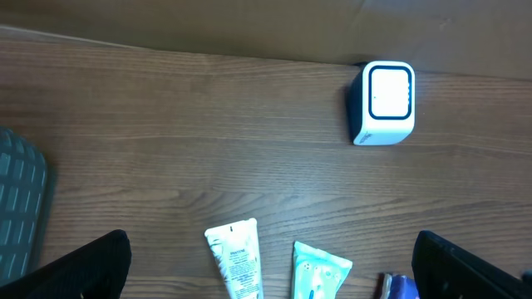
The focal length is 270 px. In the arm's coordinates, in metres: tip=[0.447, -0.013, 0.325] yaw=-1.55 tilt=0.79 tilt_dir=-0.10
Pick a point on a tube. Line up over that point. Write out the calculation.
Tube: pixel (231, 237)
Going straight down, the gripper lands at: (238, 242)
Offset right in the image ≈ -0.010 m
Offset up in the image ≈ 0.006 m
Image right, in the arm's axes = (cos(yaw), sin(yaw)) = (cos(-1.55), sin(-1.55)) = (0.021, -1.000)
Image up, in the arm's axes = (-sin(yaw), cos(yaw)) = (1.000, 0.021)
Move = offset right × image right + offset up × image up = -0.010 × (0.021, -1.000) + 0.006 × (1.000, 0.021) = (0.006, 0.010) m
Goal = tip + move = (0.447, -0.013) + (0.006, 0.010) = (0.453, -0.003) m
Length of the move = √(0.006² + 0.010²) = 0.012 m
Lined up before moving (within 0.02 m)? 0.012 < 0.02, so yes
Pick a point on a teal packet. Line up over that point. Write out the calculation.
Teal packet: pixel (322, 269)
Going straight down, the gripper lands at: (238, 242)
Offset right in the image ≈ 0.122 m
Offset up in the image ≈ -0.036 m
Image right, in the arm's axes = (cos(yaw), sin(yaw)) = (cos(-1.55), sin(-1.55)) = (0.021, -1.000)
Image up, in the arm's axes = (-sin(yaw), cos(yaw)) = (1.000, 0.021)
Move = offset right × image right + offset up × image up = 0.122 × (0.021, -1.000) + (-0.036) × (1.000, 0.021) = (-0.033, -0.123) m
Goal = tip + move = (0.447, -0.013) + (-0.033, -0.123) = (0.414, -0.136) m
Length of the move = √((-0.033)² + (-0.123)²) = 0.127 m
Lined up before moving (within 0.02 m)? 0.127 ≥ 0.02, so no
